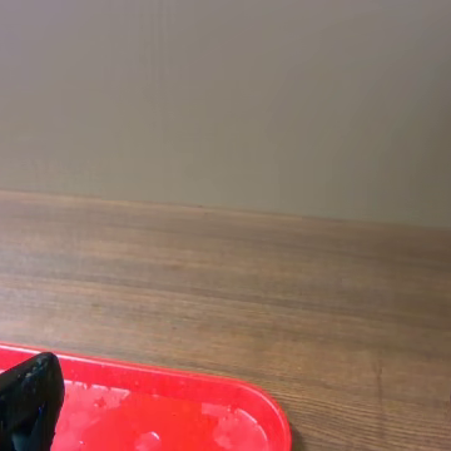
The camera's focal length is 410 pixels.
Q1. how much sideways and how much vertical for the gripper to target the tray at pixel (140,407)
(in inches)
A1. left 3.4, down 6.9

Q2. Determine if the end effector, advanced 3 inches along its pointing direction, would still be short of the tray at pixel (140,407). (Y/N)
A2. Y.

